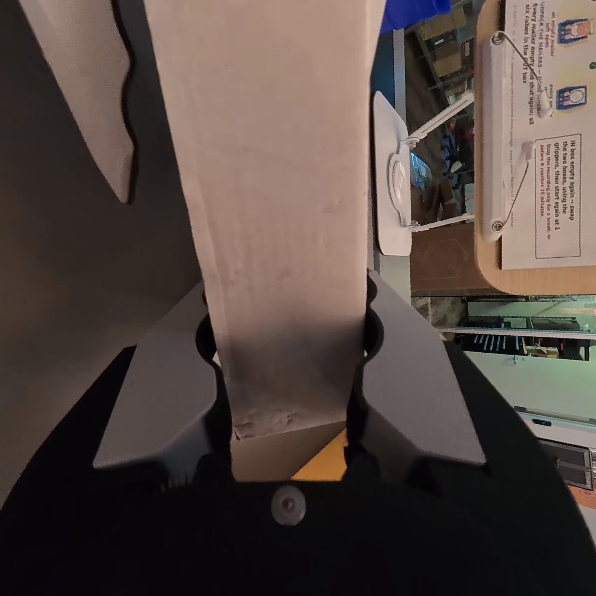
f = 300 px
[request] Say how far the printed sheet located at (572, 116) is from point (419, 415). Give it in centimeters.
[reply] 41.3 centimeters.
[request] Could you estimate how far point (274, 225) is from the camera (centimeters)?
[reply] 8.4 centimeters.
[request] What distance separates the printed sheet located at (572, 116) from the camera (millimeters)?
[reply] 313 millimeters.
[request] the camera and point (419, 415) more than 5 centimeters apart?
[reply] Yes.
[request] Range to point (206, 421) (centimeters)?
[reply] 6.9 centimeters.
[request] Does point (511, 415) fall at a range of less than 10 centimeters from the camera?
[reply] Yes.
